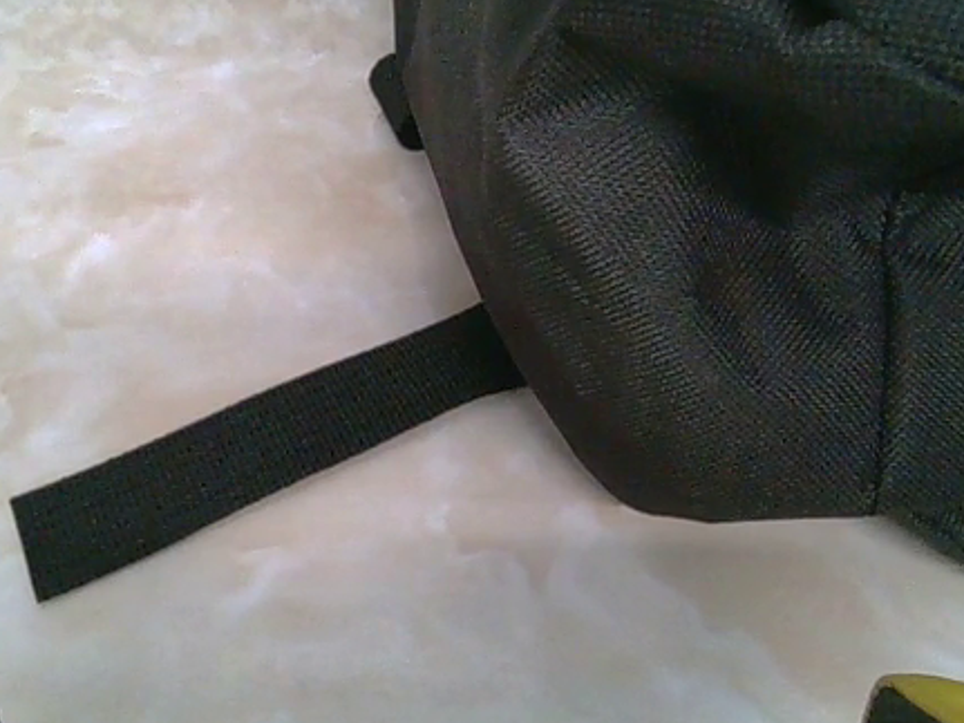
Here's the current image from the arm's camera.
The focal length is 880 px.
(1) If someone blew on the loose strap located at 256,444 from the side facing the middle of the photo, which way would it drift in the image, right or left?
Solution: left
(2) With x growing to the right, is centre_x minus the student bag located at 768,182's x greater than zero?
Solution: no
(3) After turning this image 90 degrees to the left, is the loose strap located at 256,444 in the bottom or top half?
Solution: bottom
